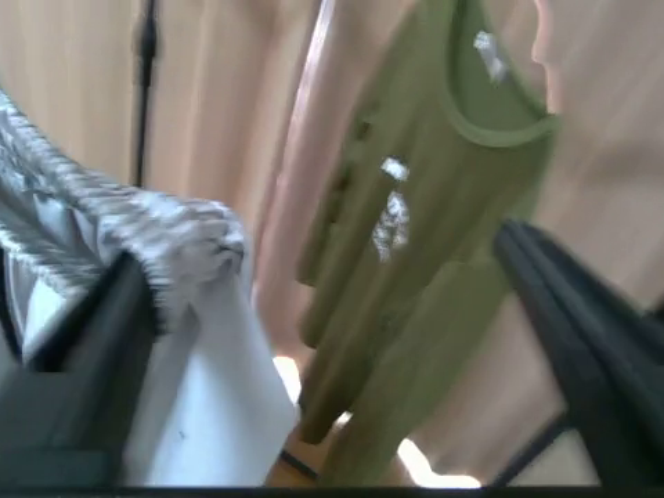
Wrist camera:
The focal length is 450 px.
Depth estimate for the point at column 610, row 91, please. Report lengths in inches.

25.0 inches

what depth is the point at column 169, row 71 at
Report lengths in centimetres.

83.6 centimetres

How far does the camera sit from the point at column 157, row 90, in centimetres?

87.5 centimetres

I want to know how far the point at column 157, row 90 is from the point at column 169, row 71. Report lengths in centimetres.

6.0 centimetres

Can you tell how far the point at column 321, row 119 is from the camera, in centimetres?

77.8 centimetres

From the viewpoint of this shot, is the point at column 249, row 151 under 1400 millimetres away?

yep

